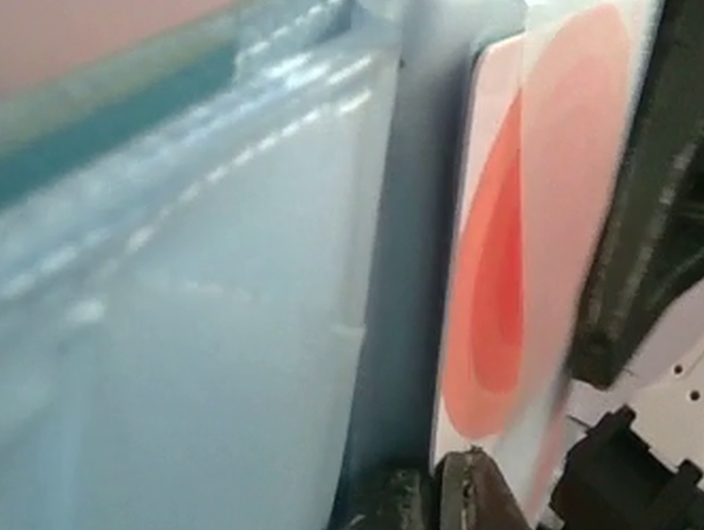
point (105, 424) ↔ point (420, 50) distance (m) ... 0.039
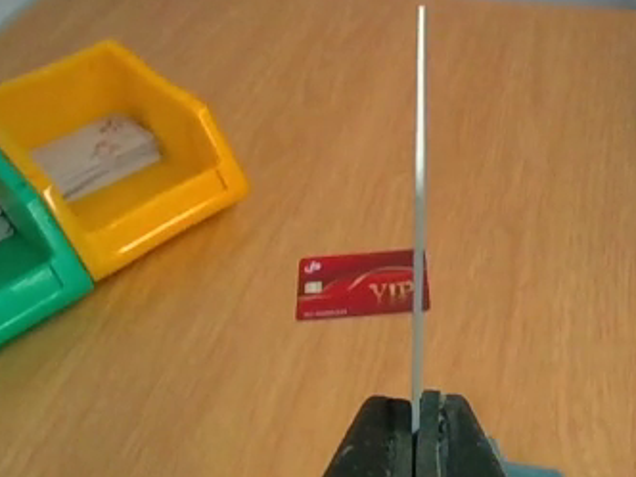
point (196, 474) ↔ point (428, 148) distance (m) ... 0.294
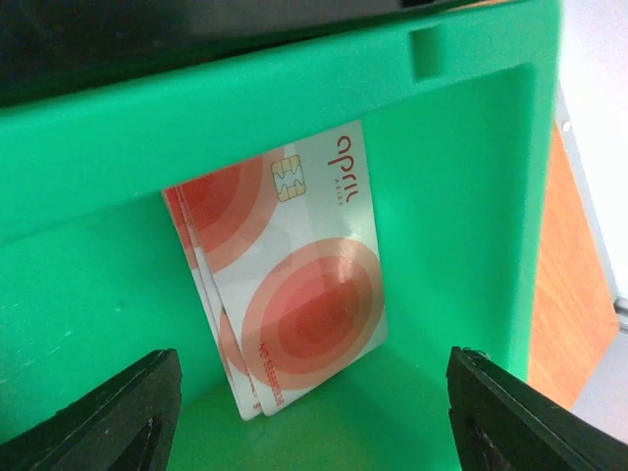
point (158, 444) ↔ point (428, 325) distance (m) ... 0.084
